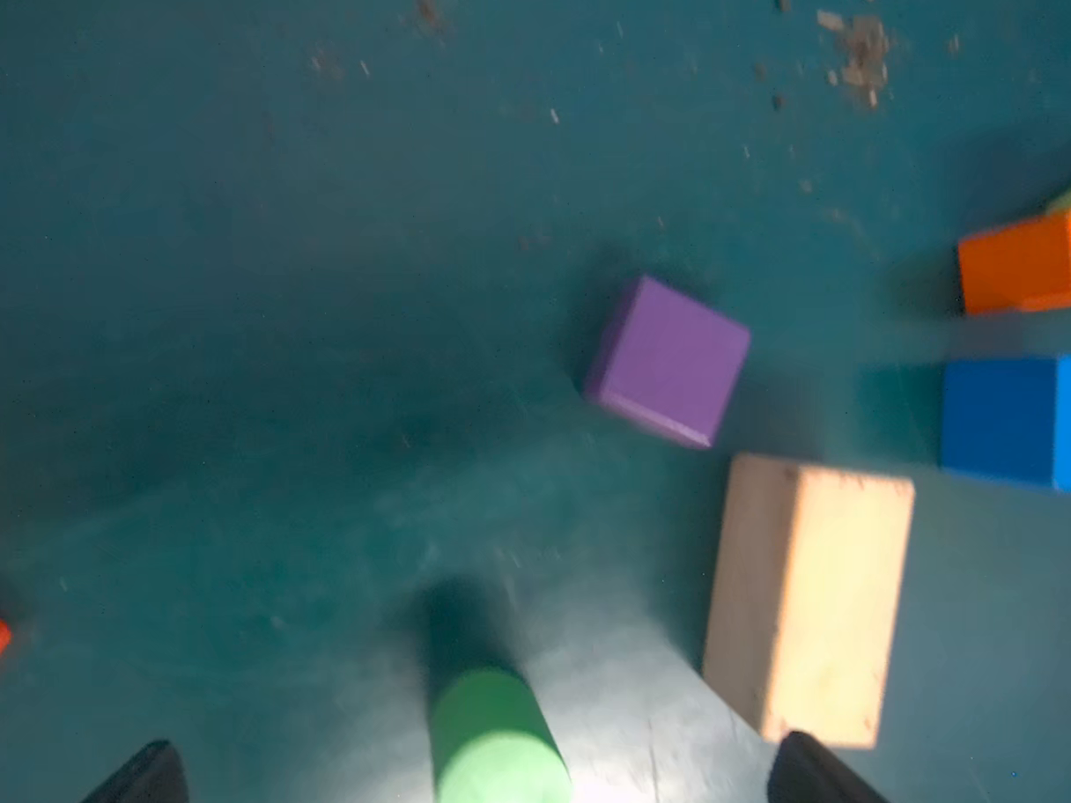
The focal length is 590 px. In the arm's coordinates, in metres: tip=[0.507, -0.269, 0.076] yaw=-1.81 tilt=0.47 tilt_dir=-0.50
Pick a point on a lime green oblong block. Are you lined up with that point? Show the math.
Lime green oblong block: pixel (500, 775)
Going straight down, the gripper lands at: (447, 623)
Gap right in the picture: about 0.009 m
Gap up in the picture: about -0.019 m
Picture right, in the arm's axes = (cos(yaw), sin(yaw)) = (cos(-1.81), sin(-1.81)) = (-0.237, -0.972)
Picture up, in the arm's axes = (-sin(yaw), cos(yaw)) = (0.972, -0.237)
Move = gap right * picture right + gap up * picture up = 0.009 * (-0.237, -0.972) + (-0.019) * (0.972, -0.237) = (-0.021, -0.004) m
Goal = tip + move = (0.507, -0.269) + (-0.021, -0.004) = (0.486, -0.273) m
Length of the move = sqrt((-0.021)^2 + (-0.004)^2) = 0.021 m
Lined up (within 0.02 m)? 0.021 >= 0.02, so no
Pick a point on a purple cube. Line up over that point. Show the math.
Purple cube: pixel (671, 357)
Going straight down, the gripper lands at: (447, 623)
Gap right in the picture: about 0.051 m
Gap up in the picture: about 0.062 m
Picture right, in the arm's axes = (cos(yaw), sin(yaw)) = (cos(-1.81), sin(-1.81)) = (-0.237, -0.972)
Picture up, in the arm's axes = (-sin(yaw), cos(yaw)) = (0.972, -0.237)
Move = gap right * picture right + gap up * picture up = 0.051 * (-0.237, -0.972) + 0.062 * (0.972, -0.237) = (0.048, -0.064) m
Goal = tip + move = (0.507, -0.269) + (0.048, -0.064) = (0.555, -0.333) m
Length of the move = sqrt(0.048^2 + (-0.064)^2) = 0.080 m
Lined up before the move (within 0.02 m)? 0.080 >= 0.02, so no
